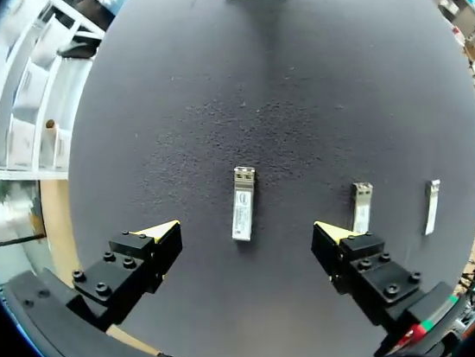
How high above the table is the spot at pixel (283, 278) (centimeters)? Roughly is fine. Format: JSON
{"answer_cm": 0}
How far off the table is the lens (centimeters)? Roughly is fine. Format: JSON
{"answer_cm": 14}
